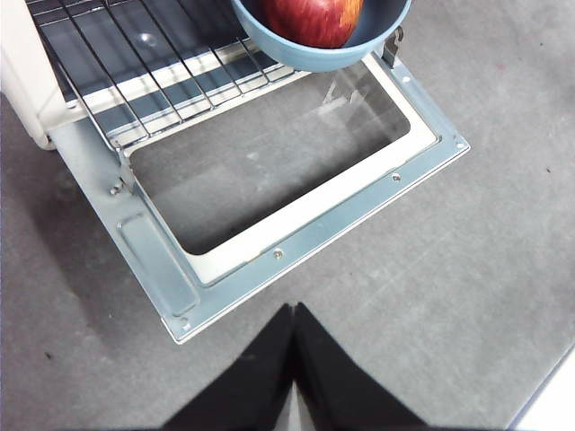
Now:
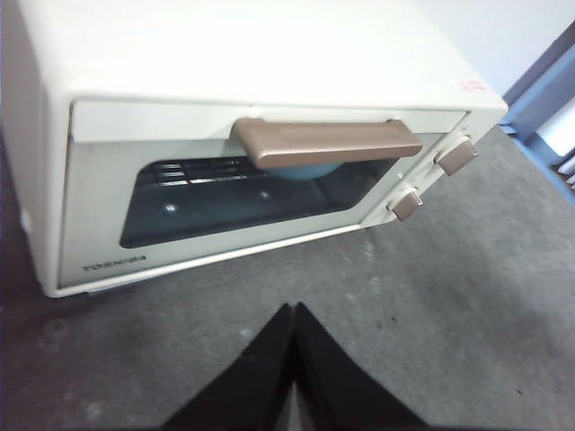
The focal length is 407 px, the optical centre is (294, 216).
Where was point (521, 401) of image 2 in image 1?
[550, 179]
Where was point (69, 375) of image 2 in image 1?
[94, 216]
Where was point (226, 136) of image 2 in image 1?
out of view
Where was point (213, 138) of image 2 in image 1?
out of view
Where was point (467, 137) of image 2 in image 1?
out of view
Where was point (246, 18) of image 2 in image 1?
out of view
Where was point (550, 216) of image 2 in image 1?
out of view
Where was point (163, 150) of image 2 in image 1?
out of view
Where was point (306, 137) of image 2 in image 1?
out of view
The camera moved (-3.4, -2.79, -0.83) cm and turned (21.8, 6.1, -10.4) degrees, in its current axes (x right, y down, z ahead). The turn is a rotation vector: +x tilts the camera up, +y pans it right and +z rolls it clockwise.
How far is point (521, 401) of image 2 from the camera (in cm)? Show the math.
Same point in image 1: (550, 179)
Lens distortion: small
With the camera's turn undone = (550, 179) rotated by (-21.8, -6.1, 10.4) degrees = (494, 378)
Shift in x = 494 - 521 = -27 px
Pixels from centre = 494 - 294 = 200 px
Depth = (focal length × move right - pixels from centre × move ahead) / shift = (407 × (-3.4) - 200 × (-0.83)) / (-27) = (-1383.8 - (-166)) / (-27) = -1217.8 / (-27) = 45.1 cm
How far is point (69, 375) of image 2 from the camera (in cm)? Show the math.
Same point in image 1: (94, 216)
Lens distortion: small
With the camera's turn undone = (94, 216) rotated by (-21.8, -6.1, 10.4) degrees = (11, 336)
Shift in x = 11 - 69 = -58 px
Pixels from centre = 11 - 294 = -283 px
Depth = (focal length × move right - pixels from centre × move ahead) / shift = (407 × (-3.4) - (-283) × (-0.83)) / (-58) = (-1383.8 - 234.89) / (-58) = -1618.69 / (-58) = 27.9 cm
